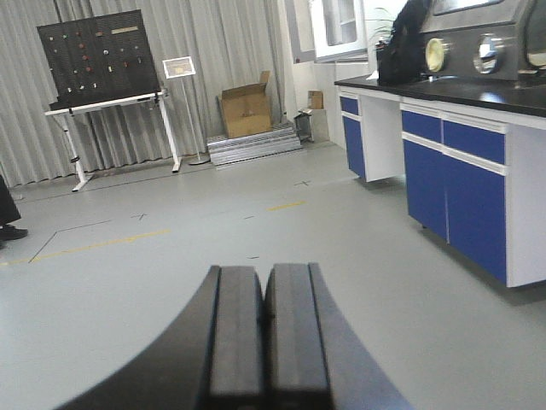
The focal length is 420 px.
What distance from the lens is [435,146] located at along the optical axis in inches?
72.08

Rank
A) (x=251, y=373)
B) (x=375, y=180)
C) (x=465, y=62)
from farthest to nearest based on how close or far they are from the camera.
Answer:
(x=375, y=180) > (x=465, y=62) > (x=251, y=373)

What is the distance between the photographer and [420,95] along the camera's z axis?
1.823m

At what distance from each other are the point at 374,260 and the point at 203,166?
2772 mm

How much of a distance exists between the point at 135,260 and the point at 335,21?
6.867 ft

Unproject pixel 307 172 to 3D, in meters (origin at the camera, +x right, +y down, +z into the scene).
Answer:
(0.378, -0.109, 3.637)

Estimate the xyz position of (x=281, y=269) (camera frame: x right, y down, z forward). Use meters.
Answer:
(0.005, 0.023, 0.114)

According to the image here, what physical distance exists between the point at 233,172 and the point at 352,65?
1452mm

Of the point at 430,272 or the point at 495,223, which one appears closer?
the point at 495,223

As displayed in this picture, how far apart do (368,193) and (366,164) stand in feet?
0.712

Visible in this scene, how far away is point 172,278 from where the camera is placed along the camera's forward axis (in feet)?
7.151

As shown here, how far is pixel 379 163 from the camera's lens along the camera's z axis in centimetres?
283.6

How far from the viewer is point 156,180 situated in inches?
166.09

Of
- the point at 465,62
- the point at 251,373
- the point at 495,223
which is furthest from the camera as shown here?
the point at 465,62

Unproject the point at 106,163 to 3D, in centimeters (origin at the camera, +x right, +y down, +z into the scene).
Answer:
(-186.1, -25.9, 500.3)

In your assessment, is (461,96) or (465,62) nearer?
(461,96)

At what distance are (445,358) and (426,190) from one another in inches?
33.70

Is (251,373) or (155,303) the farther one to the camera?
(155,303)

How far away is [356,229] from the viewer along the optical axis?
2.387 metres

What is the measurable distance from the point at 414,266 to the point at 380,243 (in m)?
0.269

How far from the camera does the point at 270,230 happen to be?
2.569 meters

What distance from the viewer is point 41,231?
3296 millimetres

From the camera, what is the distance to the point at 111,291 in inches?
84.93
